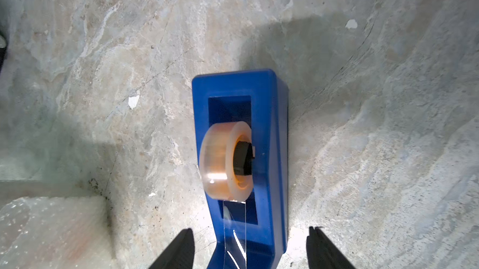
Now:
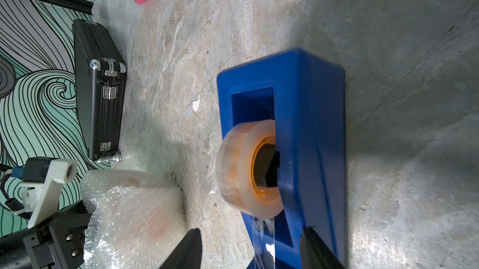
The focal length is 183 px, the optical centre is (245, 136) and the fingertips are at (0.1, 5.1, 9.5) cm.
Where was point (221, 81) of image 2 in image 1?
[198, 85]
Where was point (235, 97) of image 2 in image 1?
[212, 100]
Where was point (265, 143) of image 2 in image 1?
[238, 141]
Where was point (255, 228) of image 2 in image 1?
[221, 216]
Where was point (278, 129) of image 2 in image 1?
[253, 130]
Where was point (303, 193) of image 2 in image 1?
[270, 178]
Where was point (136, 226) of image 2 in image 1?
[50, 246]
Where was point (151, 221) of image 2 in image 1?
[70, 238]
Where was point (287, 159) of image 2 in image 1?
[260, 151]
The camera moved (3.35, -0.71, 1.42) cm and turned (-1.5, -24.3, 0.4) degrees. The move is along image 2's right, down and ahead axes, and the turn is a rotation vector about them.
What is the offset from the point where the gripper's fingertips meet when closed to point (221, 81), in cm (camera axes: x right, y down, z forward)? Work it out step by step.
Match in image 1: (198, 85)
Lens distortion: small
Corrected for the turn = (198, 85) rotated by (1.5, 24.3, -0.4) degrees = (277, 81)
Disparity in x = 277 − 221 = 56 px
Pixels from centre = 277 − 245 = 32 px
Depth = (focal length × move right − pixels from centre × move ahead) ÷ disparity = (183 × 3.35 − 32 × 1.42) ÷ 56 = (613.05 − 45.44) ÷ 56 = 567.61 ÷ 56 = 10.1 cm
Right of the camera ≈ -1.3 cm
Down from the camera ≈ -2.8 cm
From the fingertips = (right, down, depth) − fingertips = (-1.3, -2.8, 10.1) − (0.1, 5.1, 9.5) = (-1.4, -7.9, 0.6) cm
Between the fingers? no
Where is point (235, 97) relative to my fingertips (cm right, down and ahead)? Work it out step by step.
Match in image 1: (212, 100)
Lens distortion: small
Corrected for the turn = (212, 100) rotated by (1.5, 24.3, -0.4) degrees = (291, 94)
Disparity in x = 291 − 235 = 56 px
Pixels from centre = 291 − 245 = 46 px
Depth = (focal length × move right − pixels from centre × move ahead) ÷ disparity = (183 × 3.35 − 46 × 1.42) ÷ 56 = (613.05 − 65.32) ÷ 56 = 547.73 ÷ 56 = 9.8 cm
Right of the camera ≈ -0.5 cm
Down from the camera ≈ -1.9 cm
From the fingertips = (right, down, depth) − fingertips = (-0.5, -1.9, 9.8) − (0.1, 5.1, 9.5) = (-0.6, -7.0, 0.3) cm
Between the fingers? no
